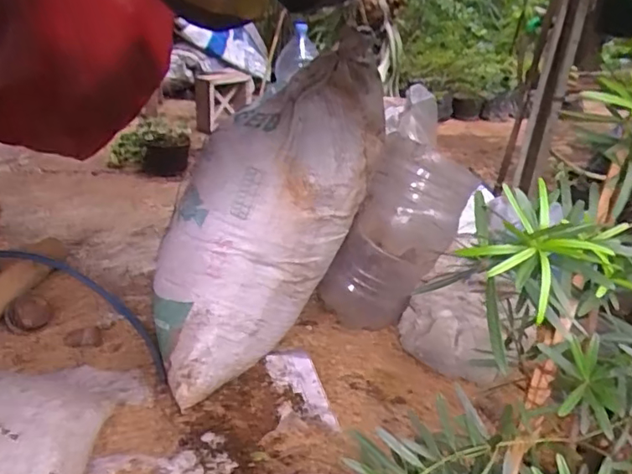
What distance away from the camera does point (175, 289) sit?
1154 mm

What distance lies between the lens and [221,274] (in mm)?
1118

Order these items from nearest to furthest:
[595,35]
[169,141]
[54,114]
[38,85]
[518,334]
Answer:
[518,334] < [38,85] < [54,114] < [595,35] < [169,141]

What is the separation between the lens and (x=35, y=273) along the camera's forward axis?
127.5 centimetres

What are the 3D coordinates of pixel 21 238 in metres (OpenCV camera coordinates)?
(-0.784, 0.003, 1.507)

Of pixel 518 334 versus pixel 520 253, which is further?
pixel 518 334

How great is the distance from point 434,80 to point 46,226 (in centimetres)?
177.8

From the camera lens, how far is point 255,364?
1.201m

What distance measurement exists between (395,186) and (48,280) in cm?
80.9

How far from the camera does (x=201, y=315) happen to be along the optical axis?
1.113 metres

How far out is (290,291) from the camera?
1.169m

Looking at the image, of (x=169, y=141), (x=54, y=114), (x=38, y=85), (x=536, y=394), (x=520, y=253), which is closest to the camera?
(x=520, y=253)

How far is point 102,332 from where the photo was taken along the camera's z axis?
127.4cm

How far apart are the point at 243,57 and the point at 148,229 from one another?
4.329ft

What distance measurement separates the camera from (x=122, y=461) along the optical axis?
3.191 ft

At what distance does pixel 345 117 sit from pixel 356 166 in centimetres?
9.4

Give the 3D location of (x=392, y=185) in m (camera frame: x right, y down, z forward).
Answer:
(0.167, -0.112, 1.231)

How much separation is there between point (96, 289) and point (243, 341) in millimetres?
438

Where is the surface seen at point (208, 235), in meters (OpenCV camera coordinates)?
(-0.208, -0.002, 1.095)

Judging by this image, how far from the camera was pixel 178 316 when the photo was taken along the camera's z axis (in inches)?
44.46

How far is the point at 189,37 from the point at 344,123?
1.735 m

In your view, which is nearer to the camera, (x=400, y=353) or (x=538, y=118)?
(x=400, y=353)
